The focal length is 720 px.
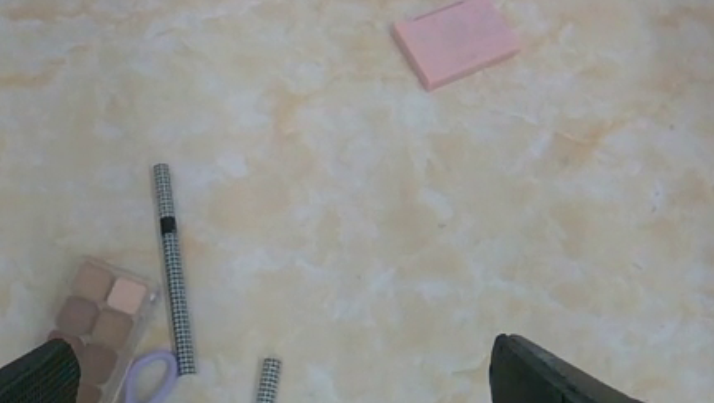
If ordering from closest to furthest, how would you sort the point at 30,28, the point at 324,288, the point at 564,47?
the point at 324,288, the point at 30,28, the point at 564,47

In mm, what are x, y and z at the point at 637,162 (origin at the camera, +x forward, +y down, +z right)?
(502, -25, 185)

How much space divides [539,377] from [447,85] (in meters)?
0.39

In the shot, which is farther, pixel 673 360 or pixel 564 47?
pixel 564 47

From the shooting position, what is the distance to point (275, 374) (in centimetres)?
39.2

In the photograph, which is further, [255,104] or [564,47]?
[564,47]

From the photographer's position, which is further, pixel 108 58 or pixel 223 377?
pixel 108 58

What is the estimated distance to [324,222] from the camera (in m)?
0.44

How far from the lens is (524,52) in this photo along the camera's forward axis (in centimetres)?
52.1

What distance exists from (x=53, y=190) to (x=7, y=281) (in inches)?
2.41

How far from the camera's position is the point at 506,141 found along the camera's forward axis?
0.49 m

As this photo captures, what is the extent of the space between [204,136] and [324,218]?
0.09 metres

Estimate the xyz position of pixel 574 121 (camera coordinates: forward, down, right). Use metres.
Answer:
(0.505, -0.053, 0.145)

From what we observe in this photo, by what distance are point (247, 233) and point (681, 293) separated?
0.907 ft

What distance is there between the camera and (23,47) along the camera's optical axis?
1.472 ft

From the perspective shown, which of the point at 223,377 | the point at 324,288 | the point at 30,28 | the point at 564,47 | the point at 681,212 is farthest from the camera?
the point at 564,47

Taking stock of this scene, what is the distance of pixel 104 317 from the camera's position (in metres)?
0.39

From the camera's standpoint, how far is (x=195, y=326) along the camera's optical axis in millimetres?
399

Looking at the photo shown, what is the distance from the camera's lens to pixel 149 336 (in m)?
0.39

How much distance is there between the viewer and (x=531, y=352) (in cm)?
13.2

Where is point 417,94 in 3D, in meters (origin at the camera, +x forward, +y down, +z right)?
(0.490, -0.070, 0.038)

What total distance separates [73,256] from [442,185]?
23.2 cm

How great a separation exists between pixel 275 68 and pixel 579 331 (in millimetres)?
255
